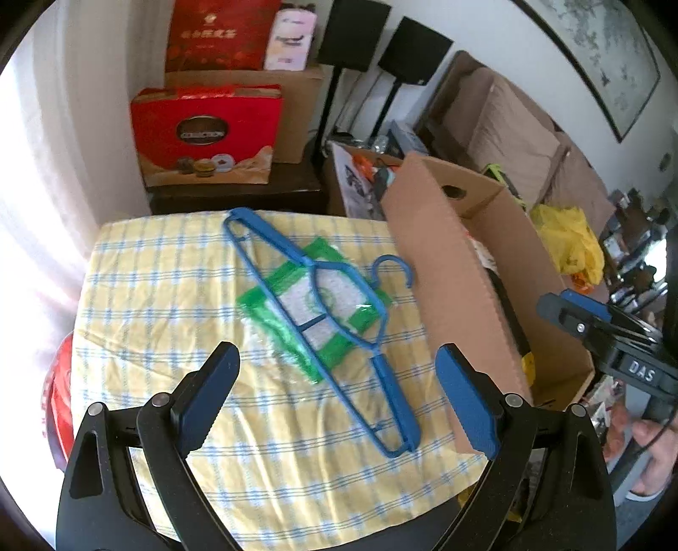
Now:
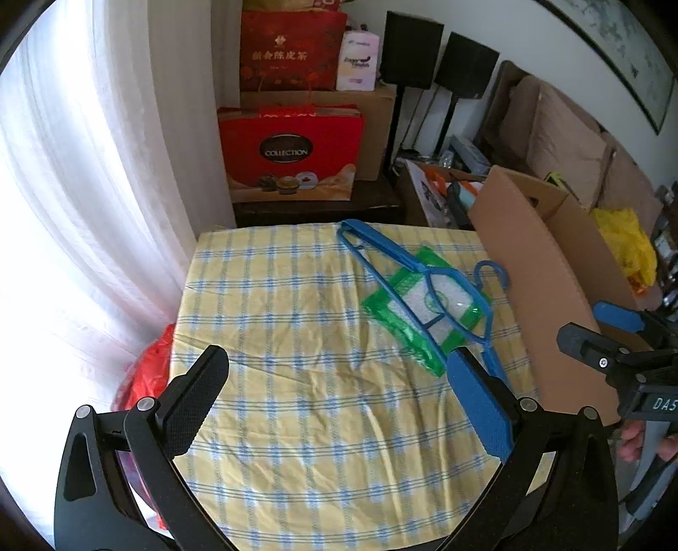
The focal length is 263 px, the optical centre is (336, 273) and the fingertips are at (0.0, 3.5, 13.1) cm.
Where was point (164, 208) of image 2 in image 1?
[64, 202]
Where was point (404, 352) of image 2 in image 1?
[278, 354]
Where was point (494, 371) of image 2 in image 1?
[385, 380]
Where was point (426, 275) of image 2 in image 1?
[312, 270]
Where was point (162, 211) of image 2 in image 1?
[62, 205]
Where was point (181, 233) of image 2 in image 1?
[81, 225]
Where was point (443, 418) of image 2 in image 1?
[323, 427]
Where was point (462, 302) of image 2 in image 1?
[352, 301]
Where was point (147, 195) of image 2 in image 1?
[48, 190]
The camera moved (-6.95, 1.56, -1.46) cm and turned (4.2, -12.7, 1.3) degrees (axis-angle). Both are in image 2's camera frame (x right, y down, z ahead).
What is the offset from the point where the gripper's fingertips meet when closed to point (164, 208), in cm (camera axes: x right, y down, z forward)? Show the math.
In image 1: (64, 202)
Lens distortion: too large to triangulate
Estimated depth ≈ 24.8 cm
Right of the camera ≈ -19.8 cm
Down from the camera ≈ -7.4 cm
Offset = (right, down, depth) − fingertips = (-19.8, -7.4, 24.8) − (0.0, 3.5, 13.1) = (-19.8, -10.9, 11.7) cm
Between the fingers? no
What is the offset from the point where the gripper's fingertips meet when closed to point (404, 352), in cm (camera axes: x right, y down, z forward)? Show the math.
In image 1: (278, 354)
Lens distortion: too large to triangulate
Estimated depth ≈ 25.9 cm
Right of the camera ≈ 7.1 cm
Down from the camera ≈ 8.3 cm
Offset = (right, down, depth) − fingertips = (7.1, 8.3, 25.9) − (0.0, 3.5, 13.1) = (7.1, 4.8, 12.8) cm
Between the fingers? no
